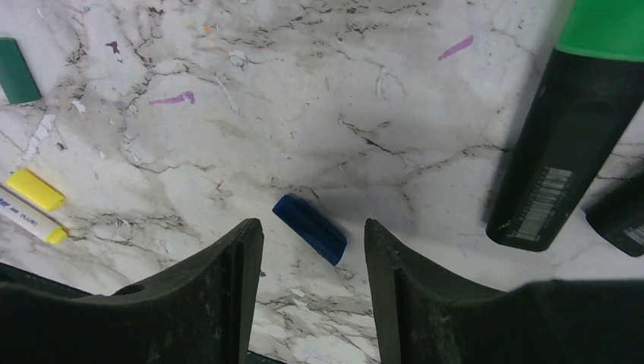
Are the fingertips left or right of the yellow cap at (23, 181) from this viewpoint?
right

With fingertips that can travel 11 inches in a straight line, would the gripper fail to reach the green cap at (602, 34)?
no

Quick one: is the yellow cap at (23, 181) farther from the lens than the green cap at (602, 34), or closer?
farther

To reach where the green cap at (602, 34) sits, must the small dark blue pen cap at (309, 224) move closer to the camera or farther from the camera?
closer

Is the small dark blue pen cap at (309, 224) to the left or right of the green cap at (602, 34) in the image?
left

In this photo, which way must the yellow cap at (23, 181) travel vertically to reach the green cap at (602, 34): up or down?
up

